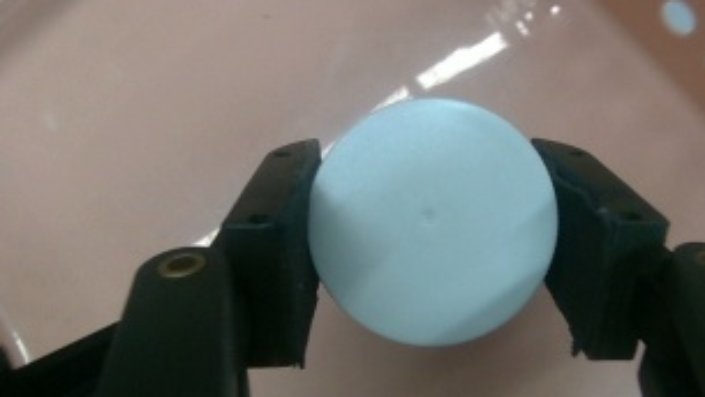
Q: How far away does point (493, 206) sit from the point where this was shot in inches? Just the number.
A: 2.9
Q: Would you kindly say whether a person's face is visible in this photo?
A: No, no face is visible.
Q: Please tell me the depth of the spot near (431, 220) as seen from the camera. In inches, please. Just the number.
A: 2.9
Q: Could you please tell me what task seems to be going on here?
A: Grasping a round, pale blue object
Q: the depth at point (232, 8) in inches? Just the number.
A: 6.2
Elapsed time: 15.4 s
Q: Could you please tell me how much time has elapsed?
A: The elapsed time is 15.4 seconds.
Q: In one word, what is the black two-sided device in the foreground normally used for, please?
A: Gripping
